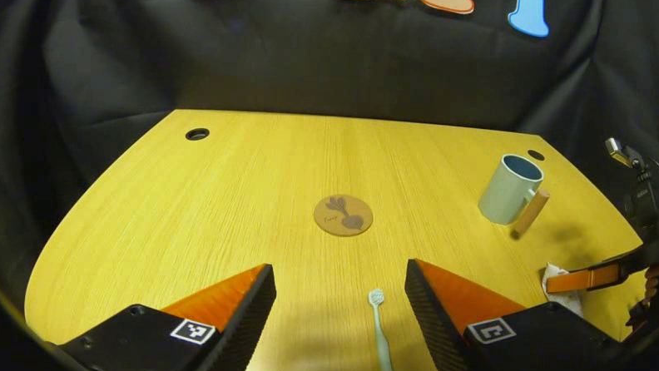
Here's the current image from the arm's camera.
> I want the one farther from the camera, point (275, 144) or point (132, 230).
Point (275, 144).
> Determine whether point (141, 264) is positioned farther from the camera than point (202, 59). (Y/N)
N.
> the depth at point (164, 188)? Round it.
Roughly 0.37 m.
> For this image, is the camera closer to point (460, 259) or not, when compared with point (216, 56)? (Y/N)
Y.
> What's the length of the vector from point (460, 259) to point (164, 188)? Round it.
Roughly 0.44 m.
